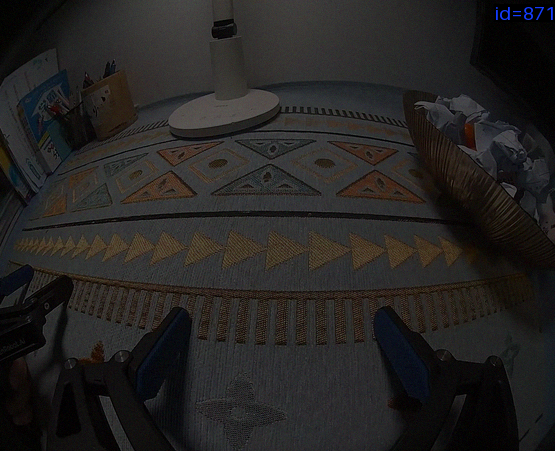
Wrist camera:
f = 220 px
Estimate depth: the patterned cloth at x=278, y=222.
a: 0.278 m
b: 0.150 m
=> b
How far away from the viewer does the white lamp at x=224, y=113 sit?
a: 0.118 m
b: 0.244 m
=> b
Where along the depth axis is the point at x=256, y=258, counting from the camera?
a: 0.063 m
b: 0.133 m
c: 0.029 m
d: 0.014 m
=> b
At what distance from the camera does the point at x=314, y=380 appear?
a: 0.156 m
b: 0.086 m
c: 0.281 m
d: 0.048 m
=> b
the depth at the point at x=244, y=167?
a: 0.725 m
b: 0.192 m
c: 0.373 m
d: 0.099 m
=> b
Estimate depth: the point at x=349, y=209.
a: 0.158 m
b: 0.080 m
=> a
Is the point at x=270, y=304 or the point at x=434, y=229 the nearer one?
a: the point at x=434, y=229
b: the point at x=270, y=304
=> b
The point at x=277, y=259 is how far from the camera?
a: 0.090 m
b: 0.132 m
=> b
